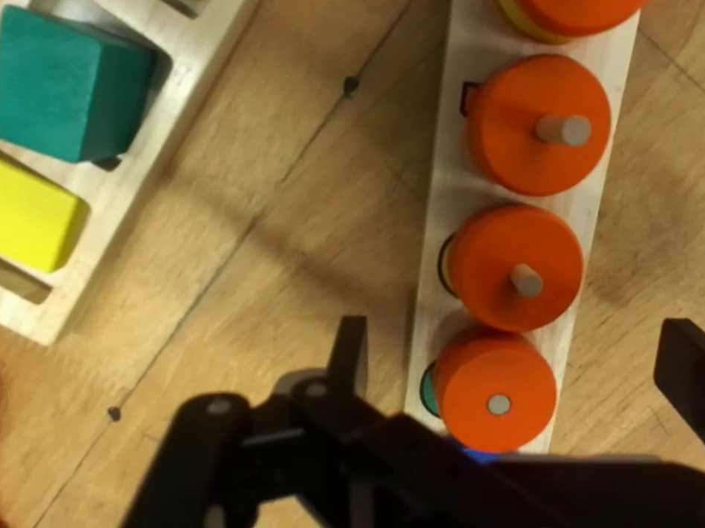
Starting at the green block seen at (72, 73) in the picture, which direction, left or right, leads horizontally to the orange token seen at (540, 111)? Answer: Right.
One statement says the green block seen at (72, 73) is right of the image centre; another says it is left. Which should be accepted, the first or the second? Answer: The second.
If this photo were rotated a quarter turn clockwise, which part would the orange token seen at (540, 111) end up in, top or bottom? Answer: Bottom.
